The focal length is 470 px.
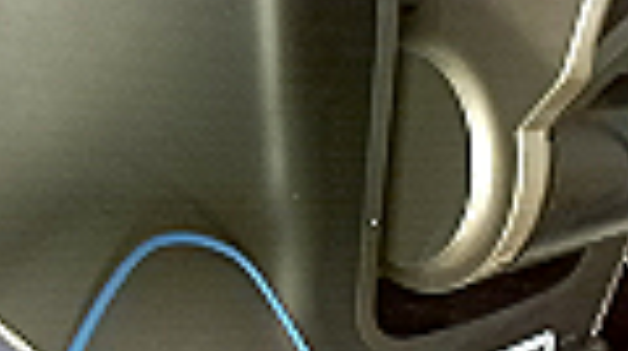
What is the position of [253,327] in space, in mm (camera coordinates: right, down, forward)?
(-29, 75, 225)

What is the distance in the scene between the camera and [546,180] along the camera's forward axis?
176 mm

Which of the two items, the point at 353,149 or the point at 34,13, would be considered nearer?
the point at 34,13

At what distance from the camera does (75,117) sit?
0.588 ft

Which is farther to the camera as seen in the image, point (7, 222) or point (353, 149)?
point (353, 149)

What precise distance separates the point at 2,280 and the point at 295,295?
0.12m

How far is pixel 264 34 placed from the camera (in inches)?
8.39

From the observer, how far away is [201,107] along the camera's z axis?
203mm

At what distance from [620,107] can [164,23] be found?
192 mm

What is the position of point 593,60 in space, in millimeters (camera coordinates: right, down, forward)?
(92, -38, 156)

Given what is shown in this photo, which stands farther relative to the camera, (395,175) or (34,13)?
(395,175)

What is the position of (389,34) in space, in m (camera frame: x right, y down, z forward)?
(0.031, -0.057, 0.195)

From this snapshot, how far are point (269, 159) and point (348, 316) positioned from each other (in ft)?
0.29

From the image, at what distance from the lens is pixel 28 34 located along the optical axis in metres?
0.17

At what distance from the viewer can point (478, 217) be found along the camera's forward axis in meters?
0.18

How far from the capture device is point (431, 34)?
0.20 meters

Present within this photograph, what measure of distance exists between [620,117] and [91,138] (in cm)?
21.7

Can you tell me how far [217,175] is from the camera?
20.9 centimetres

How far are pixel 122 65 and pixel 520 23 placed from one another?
0.15 meters

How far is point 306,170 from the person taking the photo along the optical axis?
0.22 meters

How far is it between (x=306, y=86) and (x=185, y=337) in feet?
0.41
